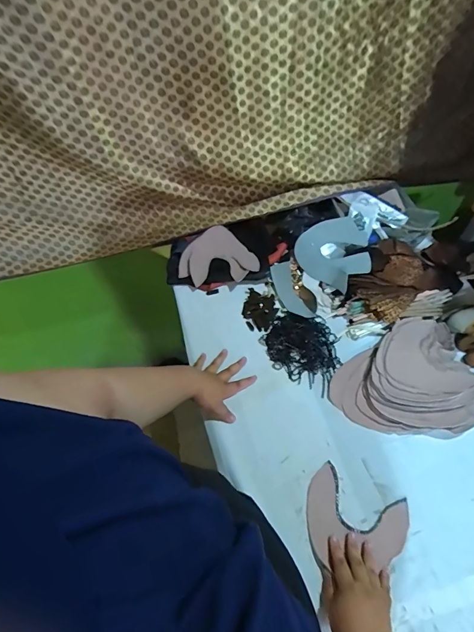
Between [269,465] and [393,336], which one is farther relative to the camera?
[393,336]

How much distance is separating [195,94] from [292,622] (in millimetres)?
841

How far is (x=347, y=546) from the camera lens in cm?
59.1

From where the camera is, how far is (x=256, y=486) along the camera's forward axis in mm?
661

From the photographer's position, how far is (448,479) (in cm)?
66.2

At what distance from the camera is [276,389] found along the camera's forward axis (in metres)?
0.757

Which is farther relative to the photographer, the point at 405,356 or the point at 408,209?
the point at 408,209

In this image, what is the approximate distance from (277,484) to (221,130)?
739mm

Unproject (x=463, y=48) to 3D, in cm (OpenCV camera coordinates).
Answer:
(47.8, -56.4, 78.6)

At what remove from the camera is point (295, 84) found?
782mm

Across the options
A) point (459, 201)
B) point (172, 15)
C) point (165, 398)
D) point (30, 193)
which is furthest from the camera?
point (459, 201)

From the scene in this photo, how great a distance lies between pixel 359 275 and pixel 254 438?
422mm

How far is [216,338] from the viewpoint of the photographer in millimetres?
809

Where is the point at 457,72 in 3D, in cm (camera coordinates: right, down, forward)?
(48.8, -53.8, 82.4)

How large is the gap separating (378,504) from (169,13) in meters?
0.905

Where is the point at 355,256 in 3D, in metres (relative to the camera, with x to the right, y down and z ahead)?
(0.267, -0.135, 0.840)

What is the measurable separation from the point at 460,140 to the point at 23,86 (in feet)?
3.294

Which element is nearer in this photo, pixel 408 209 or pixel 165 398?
pixel 165 398

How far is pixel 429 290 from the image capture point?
33.18 inches

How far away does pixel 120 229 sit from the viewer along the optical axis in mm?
1003

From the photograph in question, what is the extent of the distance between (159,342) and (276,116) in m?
0.907

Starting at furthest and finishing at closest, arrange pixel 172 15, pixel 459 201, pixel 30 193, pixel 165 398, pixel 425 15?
pixel 459 201
pixel 30 193
pixel 425 15
pixel 172 15
pixel 165 398

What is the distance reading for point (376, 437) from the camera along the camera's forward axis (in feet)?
2.289
